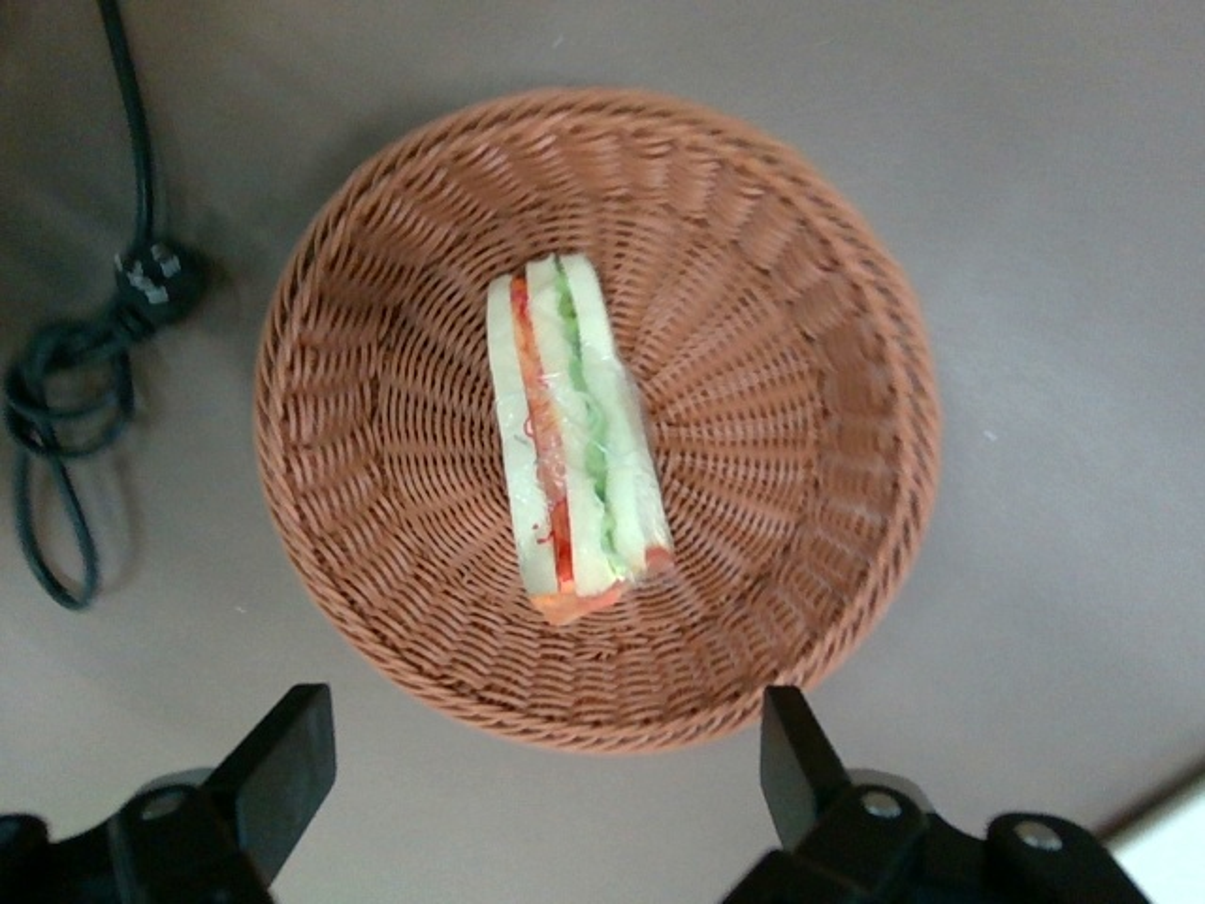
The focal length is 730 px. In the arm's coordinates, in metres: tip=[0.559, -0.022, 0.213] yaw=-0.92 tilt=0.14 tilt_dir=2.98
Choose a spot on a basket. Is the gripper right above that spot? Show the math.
Basket: at (767, 321)
Spot straight below the gripper: (596, 550)
Error right in the image ≈ 0.065 m
Error up in the image ≈ 0.067 m
Image right, in the arm's axes = (cos(yaw), sin(yaw)) = (cos(-0.92), sin(-0.92)) = (0.606, -0.796)
Image up, in the arm's axes = (-sin(yaw), cos(yaw)) = (0.796, 0.606)
Move = error right × image right + error up × image up = 0.065 × (0.606, -0.796) + 0.067 × (0.796, 0.606) = (0.093, -0.011) m
Goal = tip + move = (0.559, -0.022) + (0.093, -0.011) = (0.652, -0.033) m
Distance to move = √(0.093² + (-0.011)²) = 0.094 m
Lined up (within 0.02 m)? 0.094 ≥ 0.02, so no
